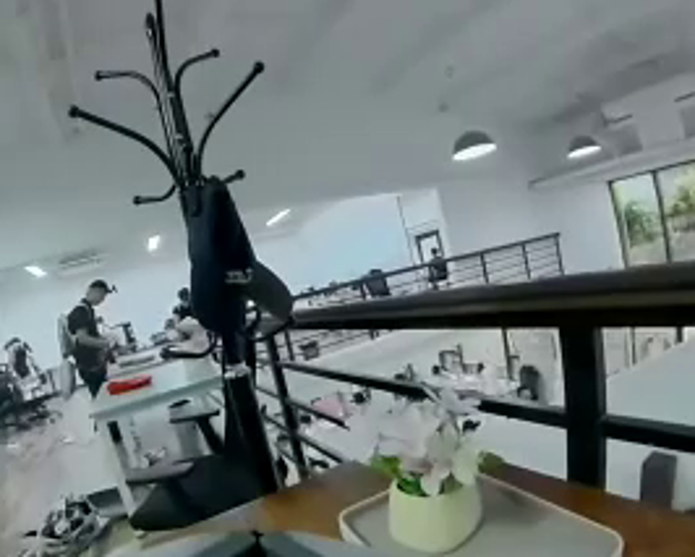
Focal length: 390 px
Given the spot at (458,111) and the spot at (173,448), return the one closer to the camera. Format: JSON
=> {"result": "spot at (173,448)"}
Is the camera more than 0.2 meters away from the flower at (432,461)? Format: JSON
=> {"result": true}
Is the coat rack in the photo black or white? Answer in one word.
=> Black
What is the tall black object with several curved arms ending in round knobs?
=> It is a coat rack.
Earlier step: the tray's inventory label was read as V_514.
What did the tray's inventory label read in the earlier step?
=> The tray's inventory label read V_514.
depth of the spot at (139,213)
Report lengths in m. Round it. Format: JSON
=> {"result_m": 4.0}
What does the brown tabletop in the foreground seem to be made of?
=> It seems to be made of wood.
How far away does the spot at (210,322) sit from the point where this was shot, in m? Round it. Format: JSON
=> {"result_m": 0.7}
